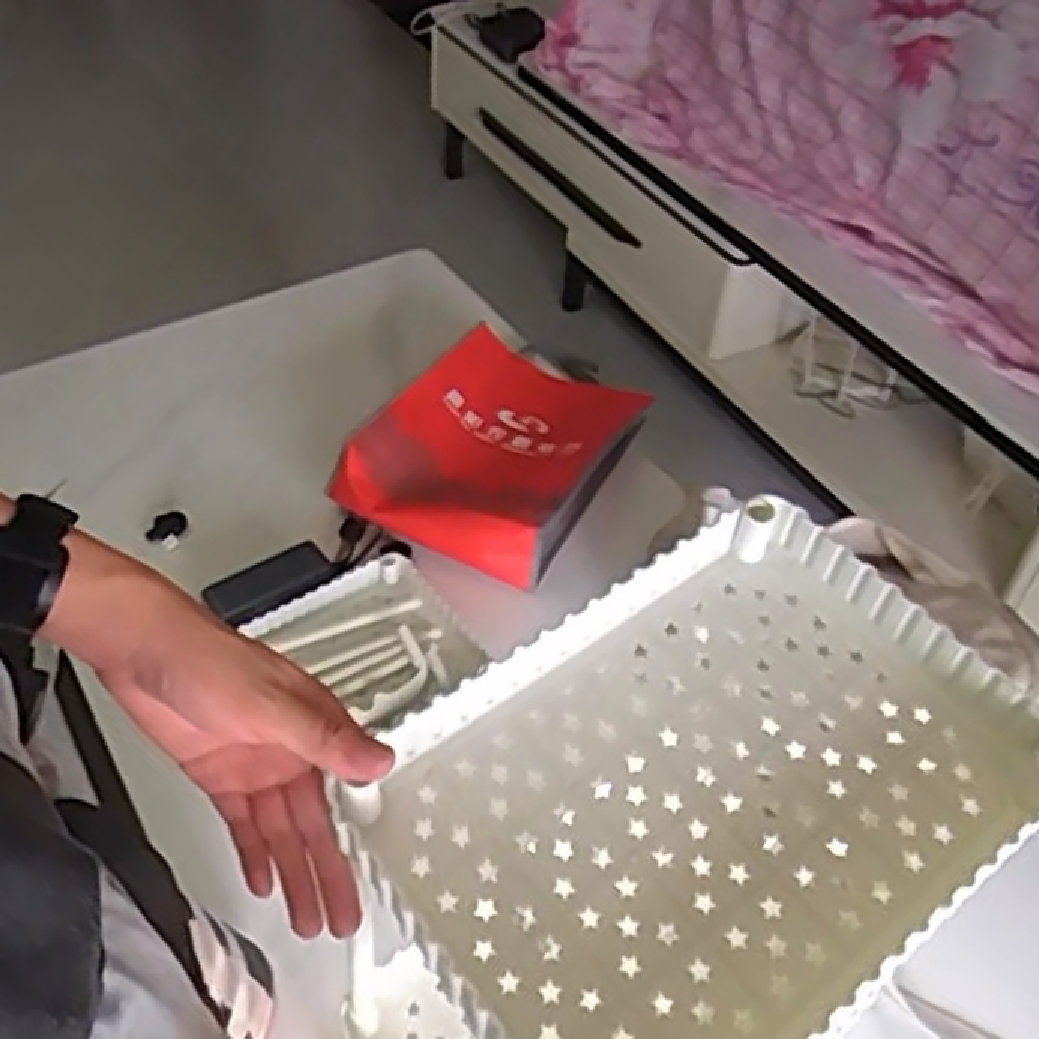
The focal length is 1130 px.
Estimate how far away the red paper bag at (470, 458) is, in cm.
133.7
